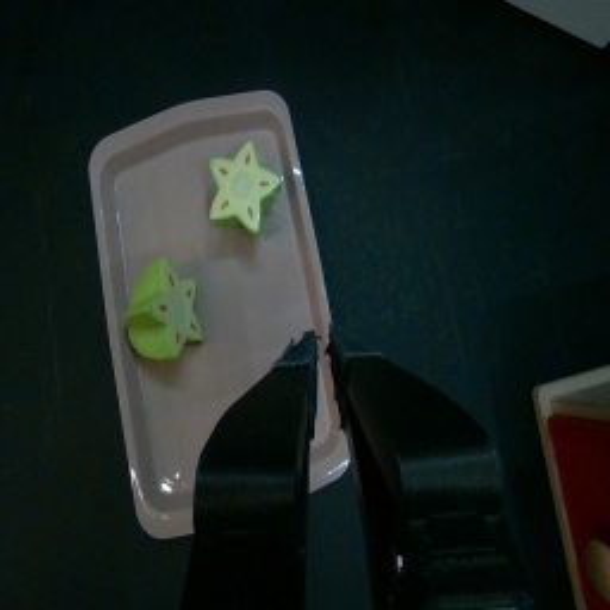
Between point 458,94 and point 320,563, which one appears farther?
point 458,94

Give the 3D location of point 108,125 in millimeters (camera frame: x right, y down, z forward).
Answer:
(-149, -100, 278)

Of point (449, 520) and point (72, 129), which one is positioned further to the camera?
point (72, 129)

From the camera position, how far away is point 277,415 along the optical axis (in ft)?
0.29

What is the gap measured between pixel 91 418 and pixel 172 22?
0.756ft

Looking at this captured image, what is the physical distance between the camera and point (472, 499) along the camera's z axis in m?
0.07

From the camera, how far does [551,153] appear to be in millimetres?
285

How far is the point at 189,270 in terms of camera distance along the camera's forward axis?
0.26 m

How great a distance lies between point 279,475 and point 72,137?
291 mm

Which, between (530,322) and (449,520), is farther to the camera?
(530,322)

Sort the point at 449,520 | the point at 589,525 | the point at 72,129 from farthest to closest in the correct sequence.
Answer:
the point at 72,129
the point at 589,525
the point at 449,520

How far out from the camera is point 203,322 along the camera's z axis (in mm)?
260

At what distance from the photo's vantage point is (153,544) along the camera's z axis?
0.24m

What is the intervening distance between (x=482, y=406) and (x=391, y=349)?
70 millimetres

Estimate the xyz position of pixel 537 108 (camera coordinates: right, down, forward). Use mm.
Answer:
(180, -114, 290)

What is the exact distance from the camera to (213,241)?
26.7 centimetres

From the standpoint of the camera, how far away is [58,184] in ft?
0.89

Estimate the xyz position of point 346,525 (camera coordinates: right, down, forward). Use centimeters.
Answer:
(2.6, 10.9, 24.5)

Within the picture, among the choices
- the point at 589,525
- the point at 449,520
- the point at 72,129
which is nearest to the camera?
the point at 449,520

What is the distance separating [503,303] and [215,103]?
23.6 cm

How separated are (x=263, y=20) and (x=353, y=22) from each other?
7.2 centimetres

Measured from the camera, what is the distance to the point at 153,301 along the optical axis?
221 millimetres

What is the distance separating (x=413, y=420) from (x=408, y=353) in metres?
0.19
